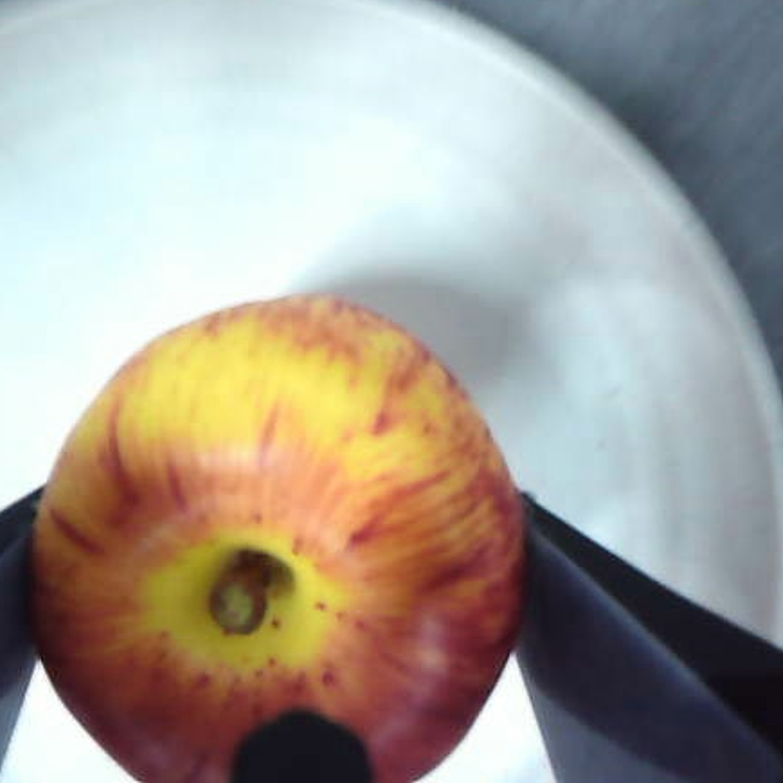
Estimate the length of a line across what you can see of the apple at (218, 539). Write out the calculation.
Physical size ≈ 6.4 cm
Opposite edges: (33, 539), (524, 539)
Size in the image = 524 - 33 = 491 px
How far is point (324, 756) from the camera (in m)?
0.066
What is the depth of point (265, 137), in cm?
16.7
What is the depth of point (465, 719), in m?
0.099
